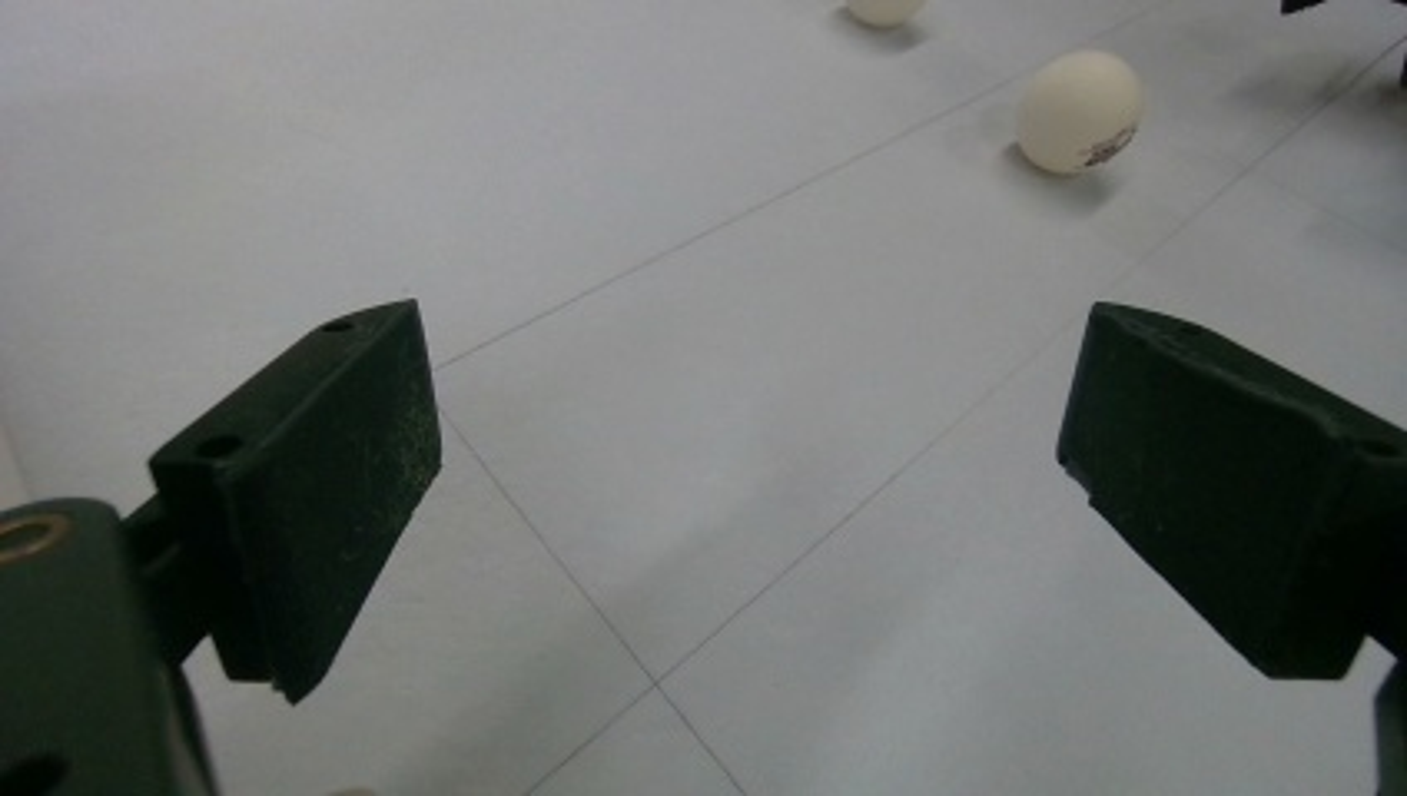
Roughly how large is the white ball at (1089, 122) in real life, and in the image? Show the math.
Real size ≈ 3.8 cm
Edges: (1039, 72), (1119, 151)
Apparent size = √((1119 − 1039)² + (151 − 72)²) = 112 px
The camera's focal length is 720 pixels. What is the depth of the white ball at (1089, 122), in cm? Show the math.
Distance from the camera = focal length × real size / apparent size = 720 × 3.8 / 112 = 24.4 cm
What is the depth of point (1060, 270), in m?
0.23
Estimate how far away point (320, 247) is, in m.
0.20
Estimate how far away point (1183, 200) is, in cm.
26.3
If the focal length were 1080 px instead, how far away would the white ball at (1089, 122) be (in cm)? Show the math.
Distance from the camera = focal length × real size / apparent size = 1080 × 3.8 / 112 = 36.6 cm
